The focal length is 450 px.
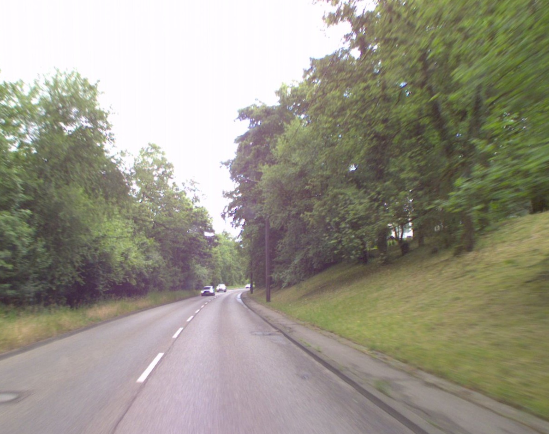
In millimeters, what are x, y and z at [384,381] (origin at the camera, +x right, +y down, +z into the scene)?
(1437, 2206, 6106)

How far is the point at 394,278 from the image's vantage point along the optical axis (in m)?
19.3

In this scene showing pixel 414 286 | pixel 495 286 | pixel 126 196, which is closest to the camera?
pixel 495 286

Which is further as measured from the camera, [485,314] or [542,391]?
[485,314]

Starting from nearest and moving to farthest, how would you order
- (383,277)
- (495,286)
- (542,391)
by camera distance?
(542,391), (495,286), (383,277)

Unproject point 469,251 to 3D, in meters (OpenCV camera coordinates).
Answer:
(6.68, 1.34, 17.18)

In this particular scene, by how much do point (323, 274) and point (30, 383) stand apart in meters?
29.8

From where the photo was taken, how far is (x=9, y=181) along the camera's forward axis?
1349cm

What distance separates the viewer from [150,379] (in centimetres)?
678

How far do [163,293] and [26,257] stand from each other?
26150 mm

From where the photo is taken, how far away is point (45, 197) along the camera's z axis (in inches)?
597

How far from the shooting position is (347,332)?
1182 centimetres

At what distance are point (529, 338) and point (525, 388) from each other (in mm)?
2030

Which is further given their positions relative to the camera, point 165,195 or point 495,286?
point 165,195

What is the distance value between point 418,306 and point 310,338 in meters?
3.04

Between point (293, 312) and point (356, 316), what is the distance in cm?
646

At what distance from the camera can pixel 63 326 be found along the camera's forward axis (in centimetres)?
1332

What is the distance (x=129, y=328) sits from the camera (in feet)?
50.1

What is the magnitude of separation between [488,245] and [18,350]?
1563 centimetres

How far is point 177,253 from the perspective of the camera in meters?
60.1

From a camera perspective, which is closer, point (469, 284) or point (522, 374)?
point (522, 374)

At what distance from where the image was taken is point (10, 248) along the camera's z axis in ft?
42.0

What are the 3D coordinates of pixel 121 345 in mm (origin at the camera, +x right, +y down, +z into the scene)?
(-3950, 3230, 10693)
